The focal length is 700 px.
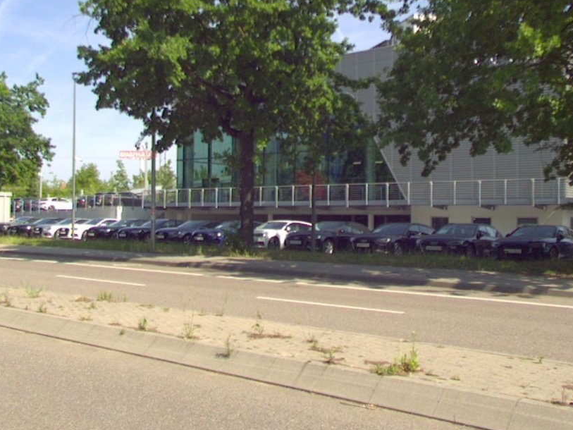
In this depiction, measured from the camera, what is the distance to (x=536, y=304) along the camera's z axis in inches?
494

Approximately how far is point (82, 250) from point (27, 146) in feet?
36.3

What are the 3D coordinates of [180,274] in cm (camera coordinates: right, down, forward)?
(-285, 154, 1881)

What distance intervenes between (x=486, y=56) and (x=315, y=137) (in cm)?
564

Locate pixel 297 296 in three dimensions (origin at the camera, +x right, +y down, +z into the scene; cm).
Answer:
(18, 145, 1303)

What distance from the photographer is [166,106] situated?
24968mm

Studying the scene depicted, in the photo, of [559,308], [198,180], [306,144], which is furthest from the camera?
[198,180]

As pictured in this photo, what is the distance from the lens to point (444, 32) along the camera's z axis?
15.5 metres

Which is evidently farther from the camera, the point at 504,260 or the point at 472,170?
the point at 472,170

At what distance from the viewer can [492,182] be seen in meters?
38.1

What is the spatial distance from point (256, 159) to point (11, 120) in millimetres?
18591

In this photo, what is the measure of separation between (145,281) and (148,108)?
360 inches

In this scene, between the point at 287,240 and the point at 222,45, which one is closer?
the point at 222,45

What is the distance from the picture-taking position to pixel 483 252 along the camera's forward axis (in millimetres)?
19611

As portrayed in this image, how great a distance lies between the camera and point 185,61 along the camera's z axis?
19.6 metres

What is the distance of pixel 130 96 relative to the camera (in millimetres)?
23366

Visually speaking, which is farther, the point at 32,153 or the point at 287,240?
the point at 32,153

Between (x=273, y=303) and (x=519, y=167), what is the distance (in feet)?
94.7

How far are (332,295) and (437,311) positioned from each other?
284cm

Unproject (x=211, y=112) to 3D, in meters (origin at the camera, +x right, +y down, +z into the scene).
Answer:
(-2.56, -3.39, 23.77)

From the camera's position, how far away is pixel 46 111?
37339 millimetres

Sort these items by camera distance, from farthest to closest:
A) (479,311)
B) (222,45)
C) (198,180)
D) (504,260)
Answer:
(198,180) → (222,45) → (504,260) → (479,311)

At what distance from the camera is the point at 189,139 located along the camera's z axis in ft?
88.1
